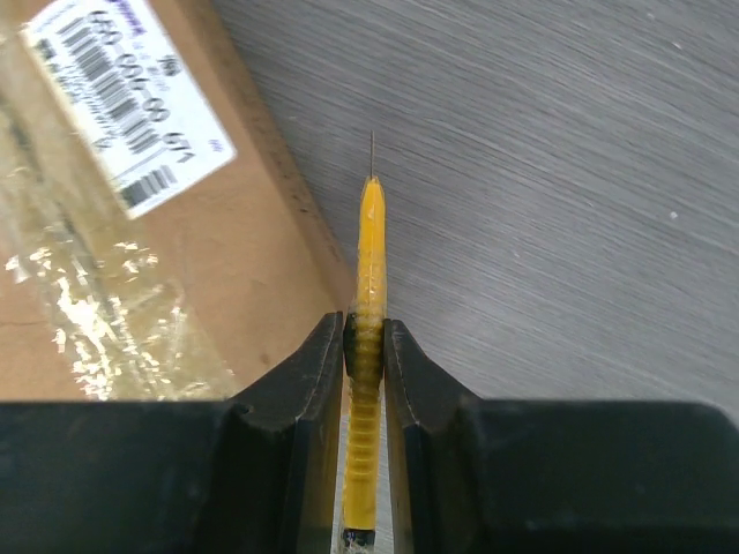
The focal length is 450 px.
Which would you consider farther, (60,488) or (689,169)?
(689,169)

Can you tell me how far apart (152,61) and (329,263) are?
9.4cm

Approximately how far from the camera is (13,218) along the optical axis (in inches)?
6.28

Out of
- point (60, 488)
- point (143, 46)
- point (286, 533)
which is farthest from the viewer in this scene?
point (143, 46)

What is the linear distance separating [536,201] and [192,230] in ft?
0.598

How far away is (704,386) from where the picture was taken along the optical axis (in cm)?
26.6

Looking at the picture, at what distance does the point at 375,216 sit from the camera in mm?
143

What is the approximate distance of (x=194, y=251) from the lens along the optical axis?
6.34 inches

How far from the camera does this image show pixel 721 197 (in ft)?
0.827

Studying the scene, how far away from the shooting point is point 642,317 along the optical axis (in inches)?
10.25

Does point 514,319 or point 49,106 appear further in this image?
point 514,319

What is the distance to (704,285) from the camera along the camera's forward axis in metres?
0.258

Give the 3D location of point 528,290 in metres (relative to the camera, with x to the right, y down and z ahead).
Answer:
(0.090, 0.008, 0.258)

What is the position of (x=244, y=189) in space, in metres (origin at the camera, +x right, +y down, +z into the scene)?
(-0.045, -0.030, 0.159)

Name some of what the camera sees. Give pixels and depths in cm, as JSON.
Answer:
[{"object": "yellow cutter", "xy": [371, 253], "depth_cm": 14.1}]

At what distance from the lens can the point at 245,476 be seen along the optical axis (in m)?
0.043

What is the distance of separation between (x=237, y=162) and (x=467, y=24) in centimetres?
15.9

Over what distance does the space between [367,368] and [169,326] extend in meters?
0.080
